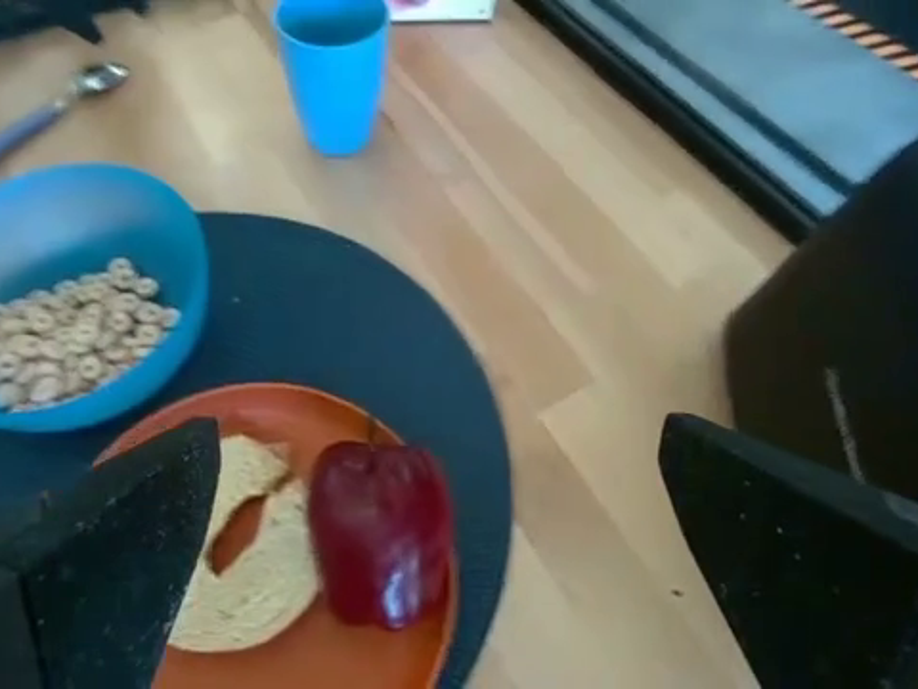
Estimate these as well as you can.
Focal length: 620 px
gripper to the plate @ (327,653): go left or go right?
Left, I think.

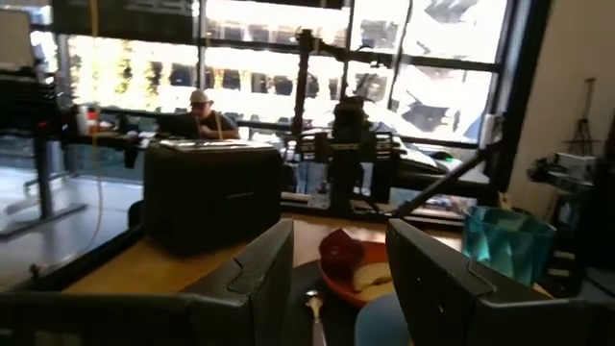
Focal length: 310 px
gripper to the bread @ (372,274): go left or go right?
Right, I think.

